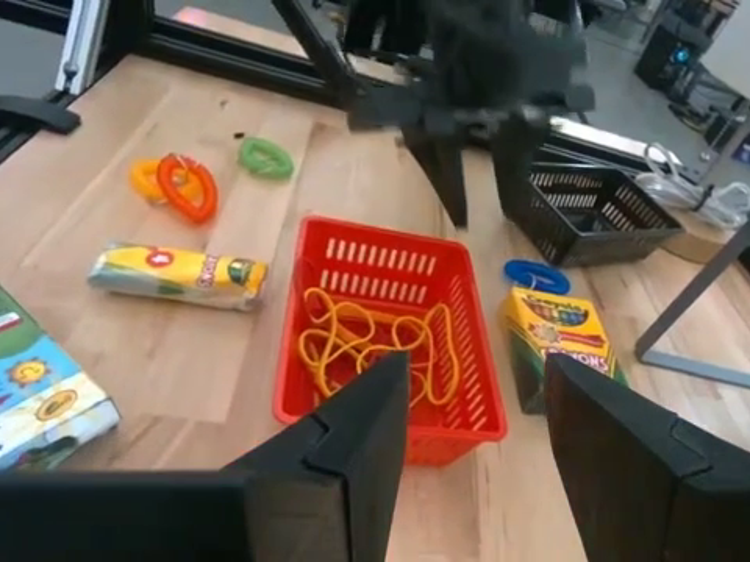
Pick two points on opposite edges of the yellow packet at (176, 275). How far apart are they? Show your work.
True span ~ 3.0 cm
Edge pixels: (174, 298), (180, 250)
Span in pixels = sqrt((180 - 174)**2 + (298 - 250)**2) = 48 px
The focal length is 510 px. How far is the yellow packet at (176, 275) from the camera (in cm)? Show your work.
Depth = focal length * true span / span in pixels = 510 * 3.0 / 48 = 31.9 cm
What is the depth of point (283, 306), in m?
0.34
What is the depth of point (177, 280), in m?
0.30
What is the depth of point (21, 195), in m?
0.34
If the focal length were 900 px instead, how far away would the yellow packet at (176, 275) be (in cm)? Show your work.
Depth = focal length * true span / span in pixels = 900 * 3.0 / 48 = 56.2 cm
